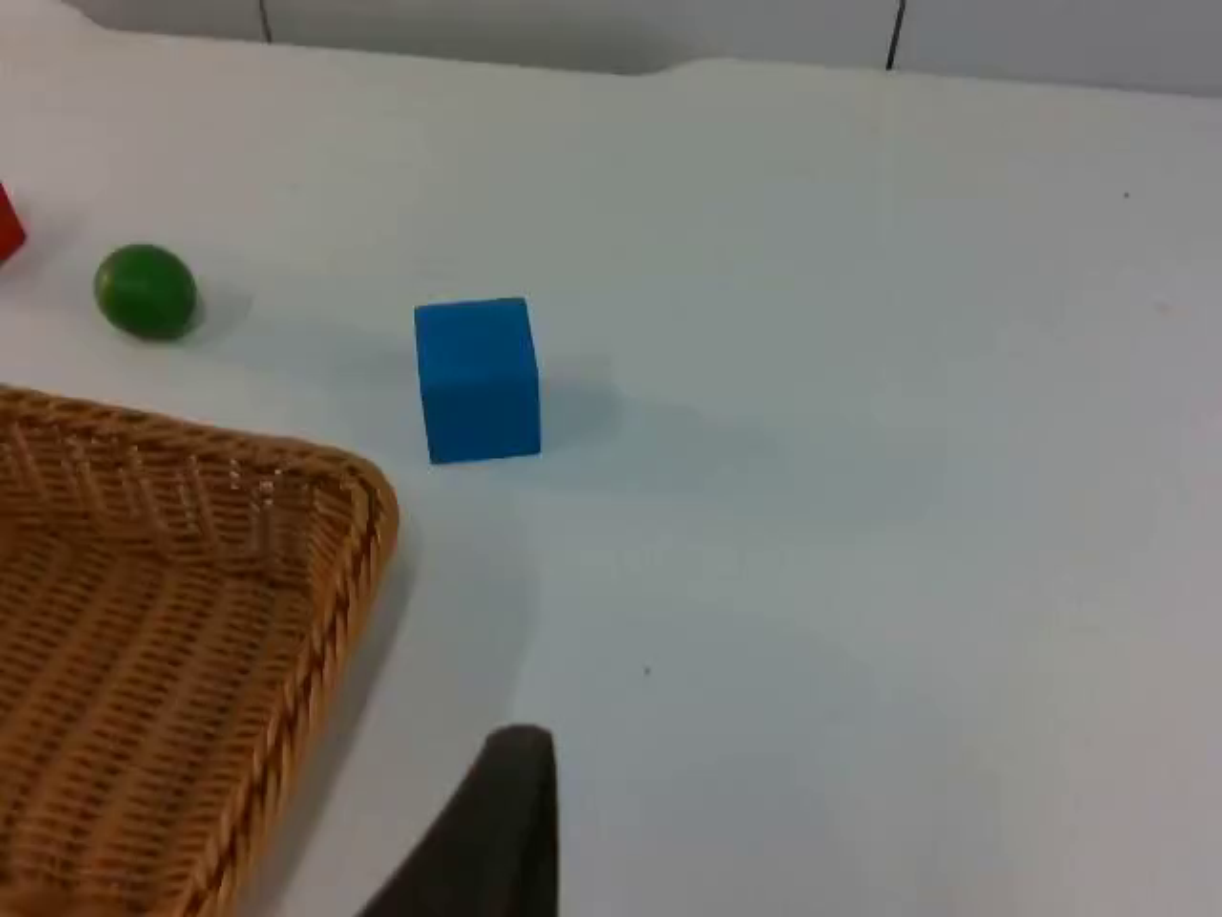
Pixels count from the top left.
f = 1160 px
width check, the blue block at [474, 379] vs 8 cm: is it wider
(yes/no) no
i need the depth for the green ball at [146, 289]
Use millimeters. 528 mm
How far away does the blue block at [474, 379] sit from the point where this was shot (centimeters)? 47.9 cm
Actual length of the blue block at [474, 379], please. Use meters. 0.070 m
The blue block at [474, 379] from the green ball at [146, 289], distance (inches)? 6.6 in
